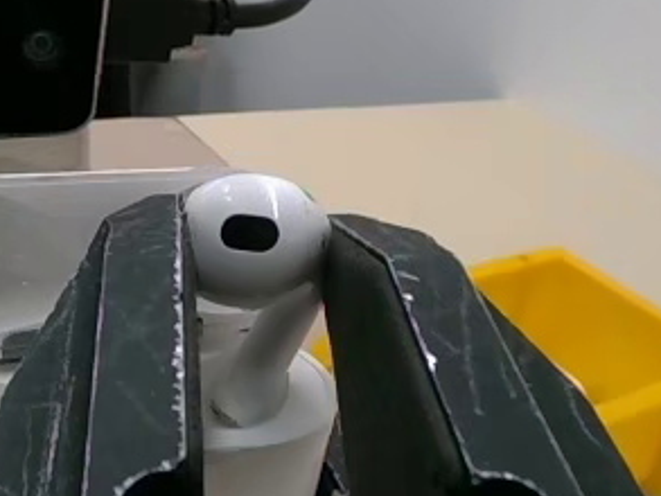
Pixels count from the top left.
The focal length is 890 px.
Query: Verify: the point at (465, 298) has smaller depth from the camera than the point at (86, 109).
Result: yep
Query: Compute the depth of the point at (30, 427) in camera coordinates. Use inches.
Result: 2.4 in
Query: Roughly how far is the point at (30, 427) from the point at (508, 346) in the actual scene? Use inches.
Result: 1.5 in
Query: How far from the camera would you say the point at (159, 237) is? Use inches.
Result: 3.2 in
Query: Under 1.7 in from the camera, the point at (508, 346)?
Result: nope
